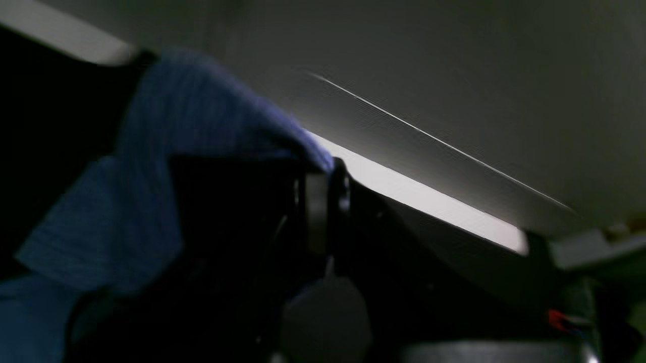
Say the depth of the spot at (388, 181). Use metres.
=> About 0.446 metres.
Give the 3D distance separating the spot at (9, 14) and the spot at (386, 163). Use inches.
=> ~20.9 inches
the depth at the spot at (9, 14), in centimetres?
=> Maybe 33.1 centimetres.
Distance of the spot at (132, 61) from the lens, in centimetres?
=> Around 36.8 centimetres.
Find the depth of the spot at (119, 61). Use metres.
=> About 0.362 metres.
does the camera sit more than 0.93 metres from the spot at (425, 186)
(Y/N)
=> N
